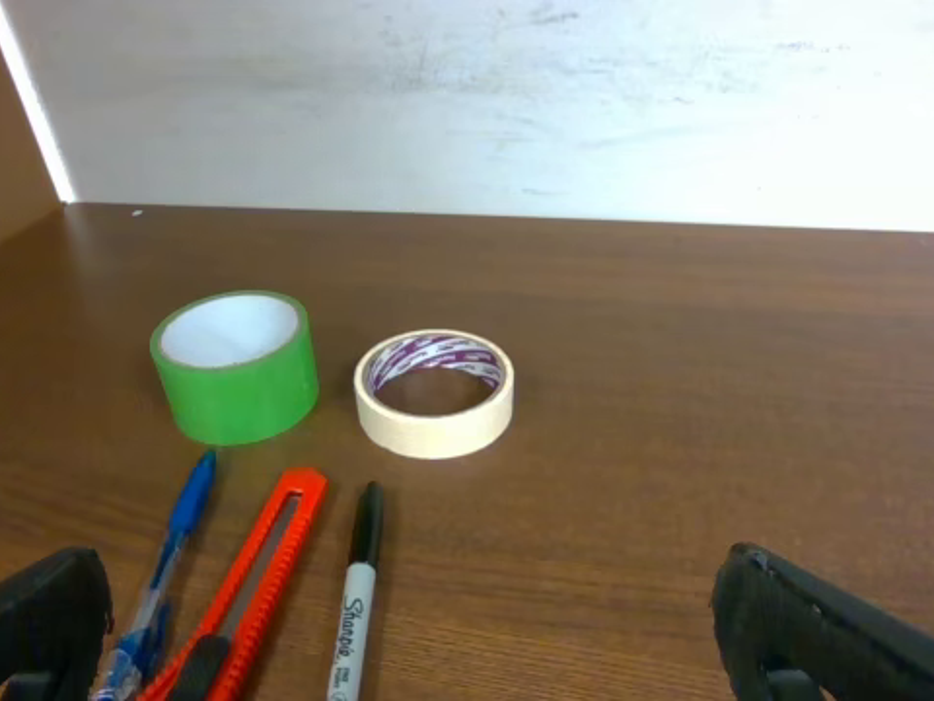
Q: What's the approach distance from the fingertips to the green tape roll at (230, 343)? Give it in metres.
A: 0.284
Q: left or right of the jaws: the green tape roll at (230, 343)
A: left
Q: How far away from the fingertips is the pale tape roll at (421, 437)? Give it in metres.
A: 0.234
